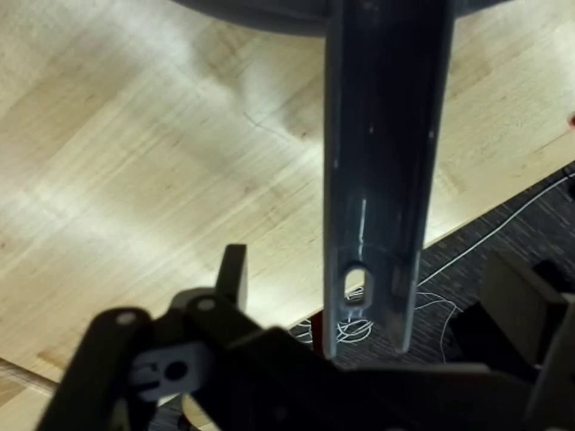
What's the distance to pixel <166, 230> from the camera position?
The depth is 234 mm.
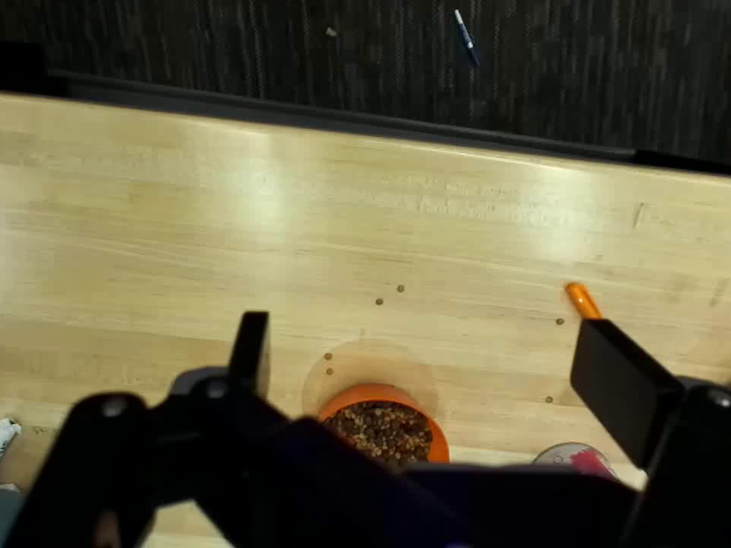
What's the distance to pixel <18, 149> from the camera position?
The depth is 426 mm.
